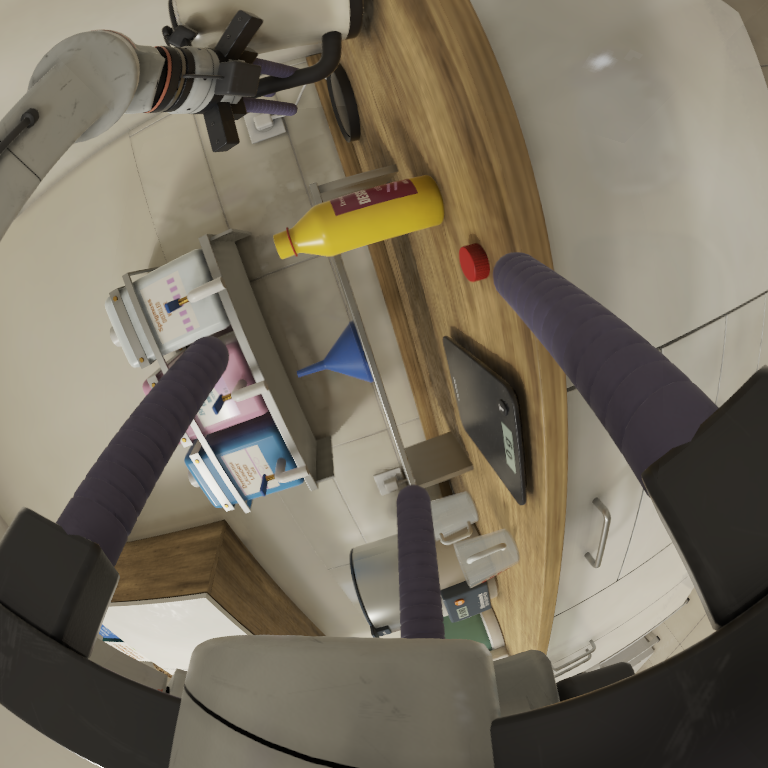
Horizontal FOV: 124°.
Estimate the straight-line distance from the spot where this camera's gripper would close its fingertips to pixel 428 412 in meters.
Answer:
0.858

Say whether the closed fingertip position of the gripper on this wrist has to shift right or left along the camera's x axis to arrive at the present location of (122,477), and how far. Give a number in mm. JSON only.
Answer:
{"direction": "left", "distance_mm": 58}

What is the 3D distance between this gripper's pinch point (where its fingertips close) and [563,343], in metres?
0.086

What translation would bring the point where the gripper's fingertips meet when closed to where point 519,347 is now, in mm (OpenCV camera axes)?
(127, -33, 168)

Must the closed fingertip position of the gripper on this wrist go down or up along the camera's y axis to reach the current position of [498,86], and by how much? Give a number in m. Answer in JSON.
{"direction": "up", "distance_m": 0.222}

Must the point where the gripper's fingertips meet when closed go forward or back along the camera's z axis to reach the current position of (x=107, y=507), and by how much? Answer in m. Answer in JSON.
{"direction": "back", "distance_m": 0.083}

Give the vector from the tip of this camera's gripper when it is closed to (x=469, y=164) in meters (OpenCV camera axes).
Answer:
(0.076, -0.187, 0.117)

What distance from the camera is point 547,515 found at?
36.2 cm

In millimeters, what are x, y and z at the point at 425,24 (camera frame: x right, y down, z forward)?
(35, -304, 189)

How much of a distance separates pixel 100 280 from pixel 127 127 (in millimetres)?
406

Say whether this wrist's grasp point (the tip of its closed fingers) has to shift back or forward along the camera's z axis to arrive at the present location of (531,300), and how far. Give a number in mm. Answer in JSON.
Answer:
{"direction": "back", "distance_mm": 60}

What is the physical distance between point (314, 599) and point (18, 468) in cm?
132.9

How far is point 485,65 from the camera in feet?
0.599

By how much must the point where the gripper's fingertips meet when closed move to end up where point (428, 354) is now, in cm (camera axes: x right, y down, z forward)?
(9.9, -6.3, 62.3)

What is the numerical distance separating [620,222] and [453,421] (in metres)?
0.526

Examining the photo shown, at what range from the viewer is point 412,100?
297 millimetres

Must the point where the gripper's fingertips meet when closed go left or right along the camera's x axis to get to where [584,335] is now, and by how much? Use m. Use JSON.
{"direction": "right", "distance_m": 0.040}

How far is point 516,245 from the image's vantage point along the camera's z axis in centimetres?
24.6

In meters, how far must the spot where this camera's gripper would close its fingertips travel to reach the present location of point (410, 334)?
0.765

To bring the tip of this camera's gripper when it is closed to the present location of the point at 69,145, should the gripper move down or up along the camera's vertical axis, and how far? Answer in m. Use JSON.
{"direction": "up", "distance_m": 0.159}
